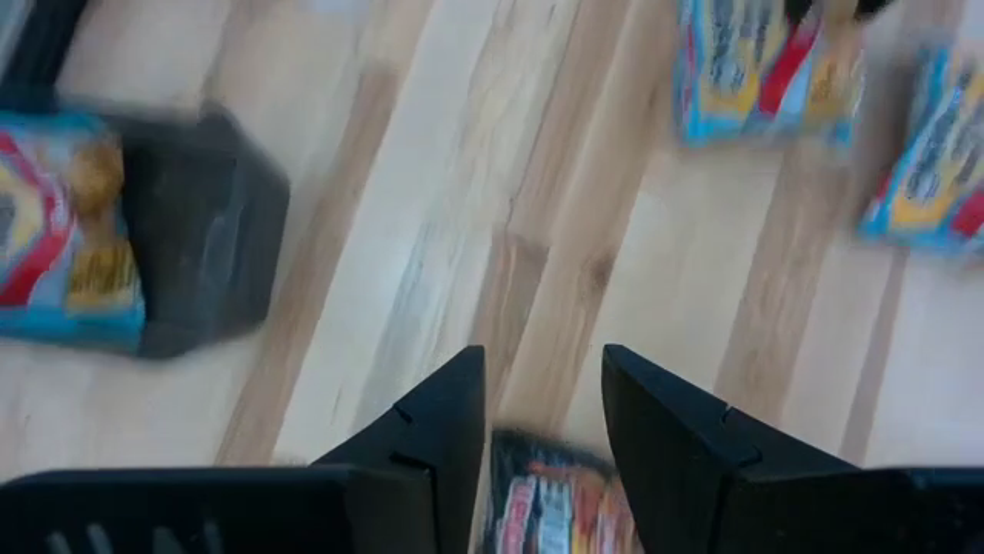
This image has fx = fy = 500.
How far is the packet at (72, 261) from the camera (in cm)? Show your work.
Real span: about 13.9 cm
Endpoints: (72, 114), (72, 343)
Span in pixels = 343 - 114 = 229 px
Depth = focal length * real span / span in pixels = 500 * 13.9 / 229 = 30.3 cm
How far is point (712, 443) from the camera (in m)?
0.064
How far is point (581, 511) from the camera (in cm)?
28.9
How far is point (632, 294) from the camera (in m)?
0.333
